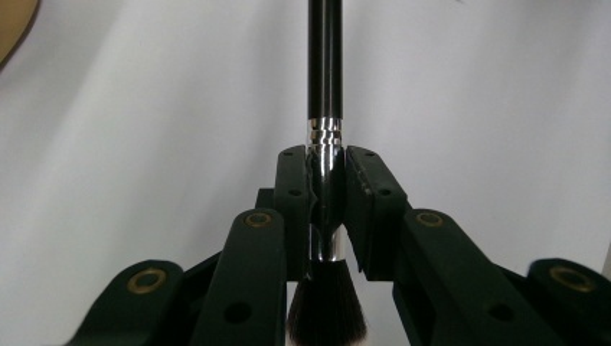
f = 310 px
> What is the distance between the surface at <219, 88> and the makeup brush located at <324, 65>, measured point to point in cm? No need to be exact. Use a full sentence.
A straight line from the surface at <219, 88> to the makeup brush located at <324, 65> would be 8cm long.
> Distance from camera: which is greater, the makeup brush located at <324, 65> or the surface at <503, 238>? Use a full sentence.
When the makeup brush located at <324, 65> and the surface at <503, 238> are compared by camera distance, the farther is the surface at <503, 238>.
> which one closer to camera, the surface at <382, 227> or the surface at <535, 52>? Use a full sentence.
Of the surface at <382, 227> and the surface at <535, 52>, the shallower in depth is the surface at <382, 227>.
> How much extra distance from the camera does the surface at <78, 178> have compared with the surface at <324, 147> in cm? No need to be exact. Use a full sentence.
The depth gap between the surface at <324, 147> and the farther surface at <78, 178> is 5cm.
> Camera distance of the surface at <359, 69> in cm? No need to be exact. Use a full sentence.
From the lens, the surface at <359, 69> is about 16cm away.
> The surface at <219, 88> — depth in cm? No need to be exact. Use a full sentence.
In this image, the depth of the surface at <219, 88> is roughly 15cm.
